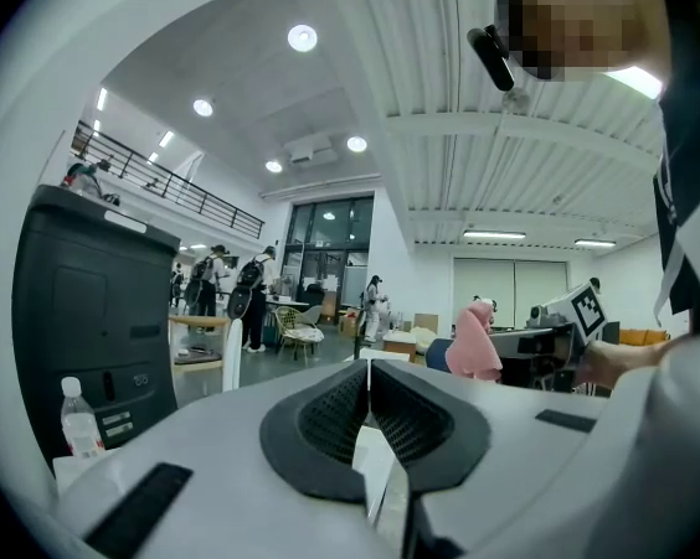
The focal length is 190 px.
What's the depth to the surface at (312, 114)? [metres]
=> The camera is 3.267 metres from the surface at (312, 114).
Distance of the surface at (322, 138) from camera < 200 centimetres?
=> No.
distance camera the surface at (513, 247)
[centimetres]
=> 409.5 centimetres from the camera.
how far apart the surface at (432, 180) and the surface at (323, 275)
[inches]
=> About 170.5 inches, straight-line.
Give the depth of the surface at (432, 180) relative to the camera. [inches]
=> Somewhere near 90.6 inches.
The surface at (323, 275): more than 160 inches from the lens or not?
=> Yes.
